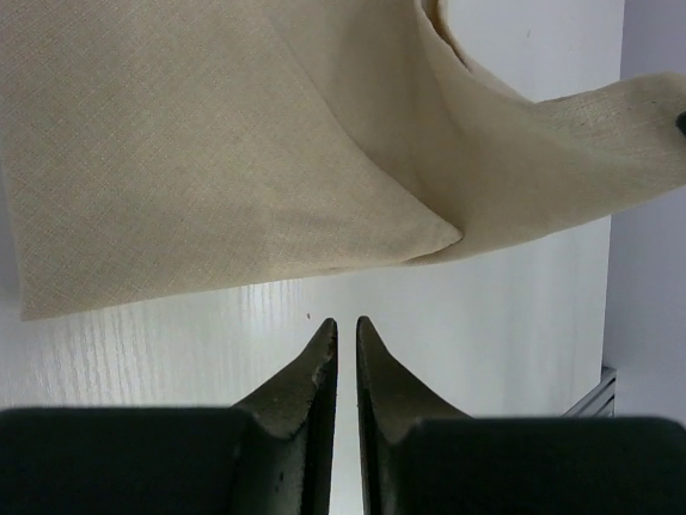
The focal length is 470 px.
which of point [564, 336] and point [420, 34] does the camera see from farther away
point [564, 336]

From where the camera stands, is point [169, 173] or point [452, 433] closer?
point [452, 433]

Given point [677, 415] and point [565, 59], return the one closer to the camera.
point [565, 59]

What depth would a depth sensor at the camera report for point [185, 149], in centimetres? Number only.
20.3

